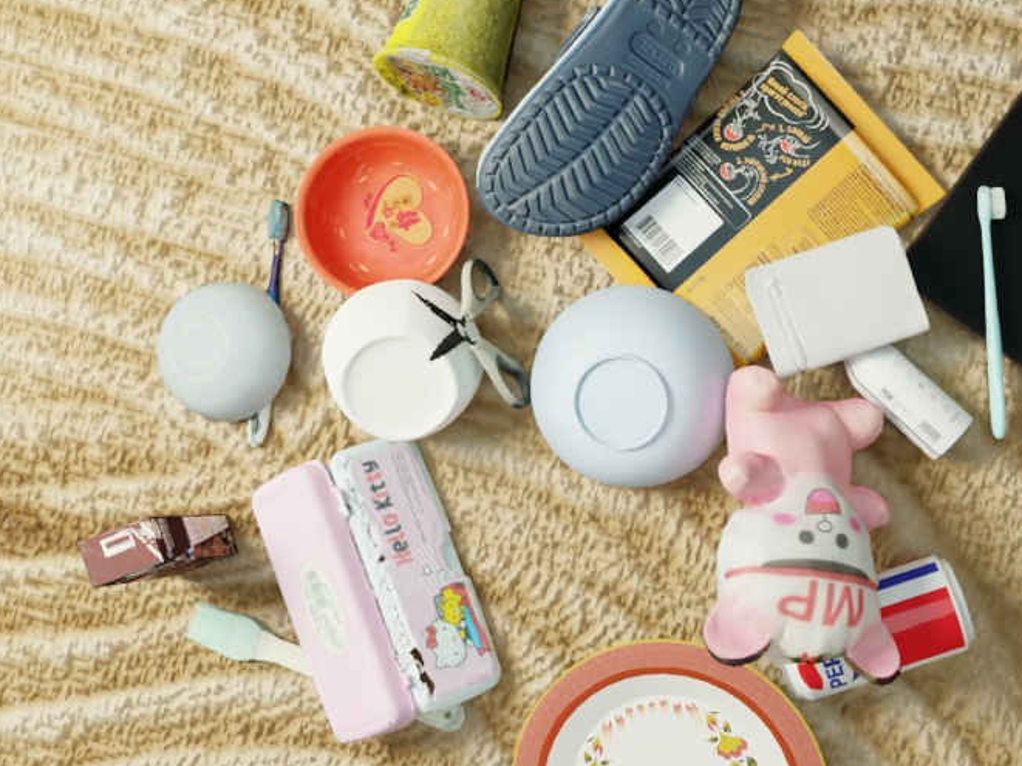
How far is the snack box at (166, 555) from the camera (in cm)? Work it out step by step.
Edges: (83, 559), (231, 532)
Real size across the view ≈ 10.6 cm
Size in pixels = √((231 − 83)² + (559 − 532)²) = 150 px
Focal length ≈ 1420 px
Distance from the camera = focal length × real size ÷ size in pixels = 1420 × 10.6 ÷ 150 = 100.3 cm
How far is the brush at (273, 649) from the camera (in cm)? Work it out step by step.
Edges: (192, 618), (461, 727)
Real size across the view ≈ 21.5 cm
Size in pixels = √((461 − 192)² + (727 − 618)²) = 290 px
Distance from the camera = focal length × real size ÷ size in pixels = 1420 × 21.5 ÷ 290 = 105.3 cm
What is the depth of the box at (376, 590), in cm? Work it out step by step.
Edges: (337, 452), (429, 717)
Real size across the view ≈ 20.4 cm
Size in pixels = √((429 − 337)² + (717 − 452)²) = 281 px
Distance from the camera = focal length × real size ÷ size in pixels = 1420 × 20.4 ÷ 281 = 103.1 cm
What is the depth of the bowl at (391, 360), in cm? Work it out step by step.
Edges: (321, 364), (480, 365)
Real size across the view ≈ 11.3 cm
Size in pixels = √((480 − 321)² + (365 − 364)²) = 159 px
Distance from the camera = focal length × real size ÷ size in pixels = 1420 × 11.3 ÷ 159 = 100.9 cm
